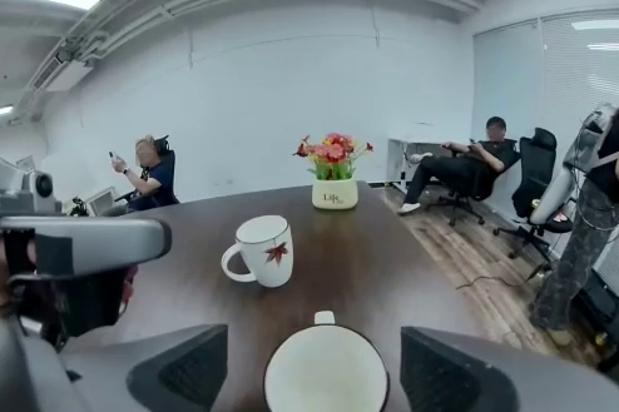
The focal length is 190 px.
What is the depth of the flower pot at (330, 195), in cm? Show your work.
Actual size ≈ 11.6 cm
Edge pixels: (312, 194), (357, 194)
Size in the image = 357 − 312 = 45 px
Distance from the camera = focal length × actual size / size in the image = 190 × 11.6 / 45 = 49.0 cm
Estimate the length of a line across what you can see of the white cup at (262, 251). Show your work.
Actual size ≈ 8.9 cm
Edge pixels: (226, 251), (292, 251)
Size in the image = 292 − 226 = 66 px
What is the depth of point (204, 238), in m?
0.427
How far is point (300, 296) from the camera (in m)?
0.264
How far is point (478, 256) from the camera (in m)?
1.298
